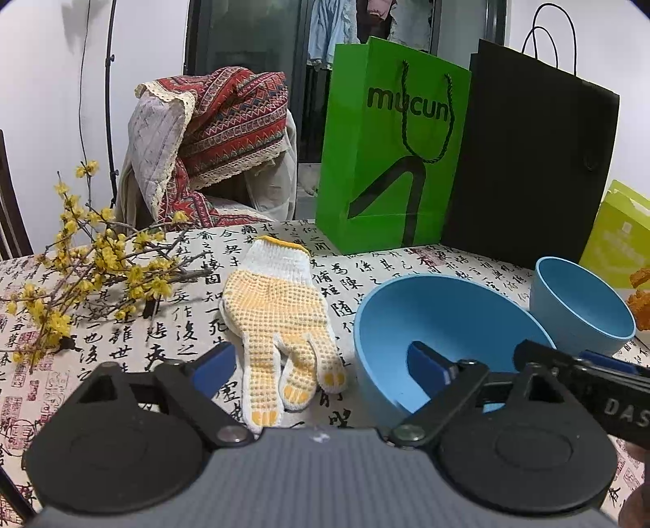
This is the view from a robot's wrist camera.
quick check: the spot at pixel 374,135 or the whole dotted glove near 280,321 closer to cam?
Answer:
the whole dotted glove near 280,321
How far from the camera would you say the spot at pixel 170,280 is, in centimeters?
Answer:
25.8 cm
Can you tell how far the spot at pixel 209,159 is from the camera, in centimeters?
Answer:
76.7 cm
Determine the distance from the whole dotted glove near 280,321 to the spot at pixel 374,135. Answer in centimeters.
Answer:
22.8 cm
closer one? the spot at pixel 361,179 / the spot at pixel 158,62
Answer:
the spot at pixel 361,179
distance from the spot at pixel 209,159 to the spot at pixel 466,225, in centimeters?
Answer:
68.1 cm
